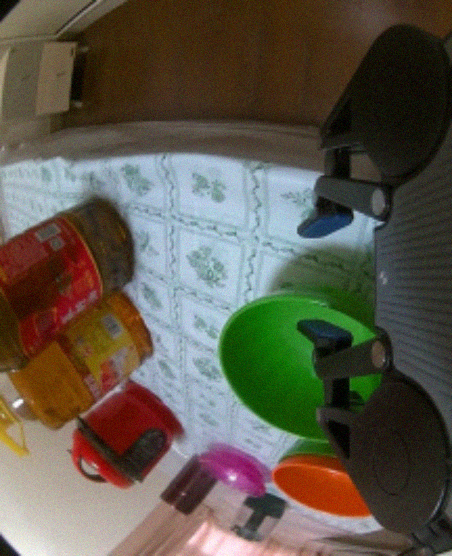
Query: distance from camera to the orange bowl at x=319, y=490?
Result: That's 26.3 centimeters.
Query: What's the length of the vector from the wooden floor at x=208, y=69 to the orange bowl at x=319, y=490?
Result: Roughly 109.5 centimeters.
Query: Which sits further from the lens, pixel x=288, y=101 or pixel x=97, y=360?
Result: The more distant is pixel x=288, y=101.
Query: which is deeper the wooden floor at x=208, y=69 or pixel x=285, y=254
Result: The wooden floor at x=208, y=69 is the more distant one.
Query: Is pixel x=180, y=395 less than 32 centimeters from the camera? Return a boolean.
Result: false
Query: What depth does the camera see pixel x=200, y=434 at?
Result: Its depth is about 53.7 centimeters.
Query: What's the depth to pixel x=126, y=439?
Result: It's 45.6 centimeters away.
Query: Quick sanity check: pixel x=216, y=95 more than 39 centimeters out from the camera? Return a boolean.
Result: true
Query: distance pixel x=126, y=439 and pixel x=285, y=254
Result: The distance is about 53.2 centimeters.
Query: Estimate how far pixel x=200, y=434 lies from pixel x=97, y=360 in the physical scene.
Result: That's roughly 33.0 centimeters.
